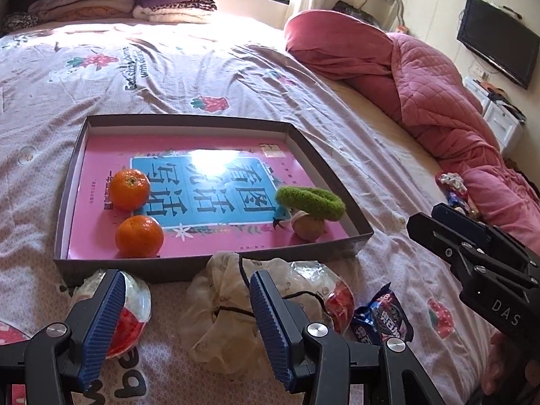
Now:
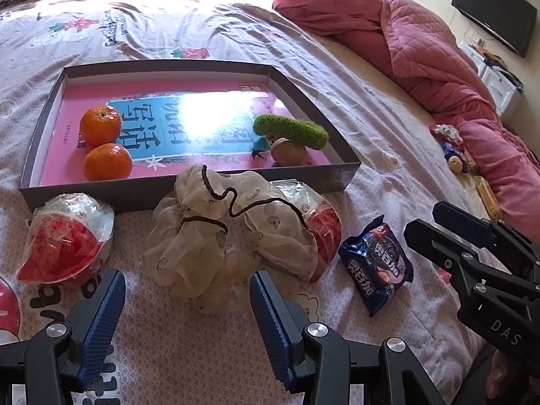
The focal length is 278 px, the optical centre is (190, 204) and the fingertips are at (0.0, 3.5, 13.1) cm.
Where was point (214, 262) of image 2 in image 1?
[248, 347]
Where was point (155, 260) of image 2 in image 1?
[191, 340]
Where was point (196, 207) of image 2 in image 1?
[233, 298]
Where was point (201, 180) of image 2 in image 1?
[239, 274]
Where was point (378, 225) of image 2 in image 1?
[385, 293]
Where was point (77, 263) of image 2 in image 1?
[120, 343]
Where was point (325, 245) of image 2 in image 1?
[340, 322]
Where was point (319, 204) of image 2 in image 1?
[336, 285]
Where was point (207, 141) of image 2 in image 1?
[231, 209]
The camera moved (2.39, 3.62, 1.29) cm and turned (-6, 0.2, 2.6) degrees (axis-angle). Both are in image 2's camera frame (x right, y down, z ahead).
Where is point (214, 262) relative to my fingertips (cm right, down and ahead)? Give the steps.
Match in image 1: (248, 347)
Lens distortion: too large to triangulate
Depth: about 13.5 cm
Right of the camera = (x - centre x) * depth / focal length = (214 - 190) * 13.5 / 278 = 1.2 cm
Down from the camera = (y - centre y) * depth / focal length = (262 - 204) * 13.5 / 278 = 2.8 cm
From the fingertips = (right, down, depth) - fingertips = (1.2, 2.8, 13.5) - (0.0, 3.5, 13.1) = (1.2, -0.7, 0.4) cm
If I closed now, would that point be between the fingertips? maybe
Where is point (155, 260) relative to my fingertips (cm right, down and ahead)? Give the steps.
Match in image 1: (191, 340)
Lens distortion: too large to triangulate
Depth: about 15.5 cm
Right of the camera = (x - centre x) * depth / focal length = (155 - 190) * 15.5 / 278 = -2.0 cm
Down from the camera = (y - centre y) * depth / focal length = (260 - 204) * 15.5 / 278 = 3.1 cm
From the fingertips = (right, down, depth) - fingertips = (-2.0, 3.1, 15.5) - (0.0, 3.5, 13.1) = (-2.0, -0.4, 2.4) cm
If I closed now, would that point be between the fingertips? no
